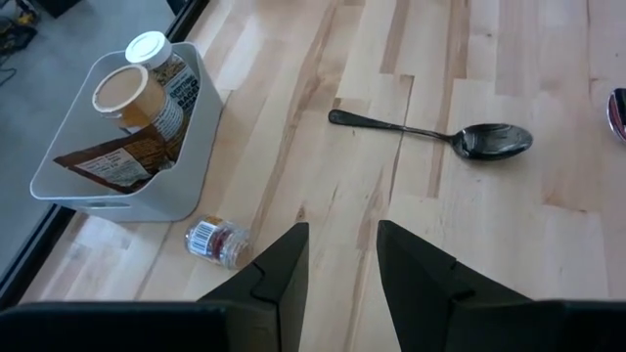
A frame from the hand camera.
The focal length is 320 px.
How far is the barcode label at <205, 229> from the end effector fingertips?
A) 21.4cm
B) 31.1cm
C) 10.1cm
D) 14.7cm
A) 21.4cm
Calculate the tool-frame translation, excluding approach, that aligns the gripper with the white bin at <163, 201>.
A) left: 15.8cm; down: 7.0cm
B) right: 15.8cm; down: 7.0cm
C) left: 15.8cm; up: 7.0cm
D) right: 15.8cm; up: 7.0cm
A) left: 15.8cm; down: 7.0cm
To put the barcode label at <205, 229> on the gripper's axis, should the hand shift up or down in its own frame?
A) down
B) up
A) down
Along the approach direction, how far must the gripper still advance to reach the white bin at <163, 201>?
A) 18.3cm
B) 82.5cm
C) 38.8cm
A) 18.3cm
